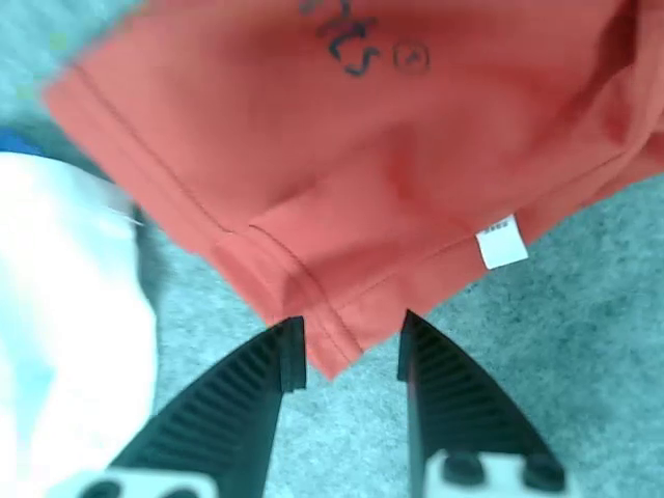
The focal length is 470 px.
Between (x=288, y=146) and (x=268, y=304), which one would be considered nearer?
(x=288, y=146)

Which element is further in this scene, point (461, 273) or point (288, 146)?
point (461, 273)

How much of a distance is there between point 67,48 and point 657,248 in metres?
0.227

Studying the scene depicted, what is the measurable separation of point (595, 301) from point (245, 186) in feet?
0.476

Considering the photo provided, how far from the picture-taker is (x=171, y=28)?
145mm

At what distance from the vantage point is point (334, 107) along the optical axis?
15.6 centimetres

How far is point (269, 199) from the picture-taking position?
0.169 m

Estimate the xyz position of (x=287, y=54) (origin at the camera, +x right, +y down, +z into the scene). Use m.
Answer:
(-0.014, -0.063, 0.150)

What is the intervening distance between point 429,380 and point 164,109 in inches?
4.60

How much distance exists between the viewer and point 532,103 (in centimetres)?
15.9

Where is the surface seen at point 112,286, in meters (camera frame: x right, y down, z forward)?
(-0.074, 0.012, 0.159)

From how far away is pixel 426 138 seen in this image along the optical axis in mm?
162

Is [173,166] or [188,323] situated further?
[188,323]

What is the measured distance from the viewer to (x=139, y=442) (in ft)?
0.276

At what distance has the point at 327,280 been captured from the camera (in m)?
0.181

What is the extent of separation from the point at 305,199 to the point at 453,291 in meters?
0.069

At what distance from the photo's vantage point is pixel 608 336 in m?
0.194
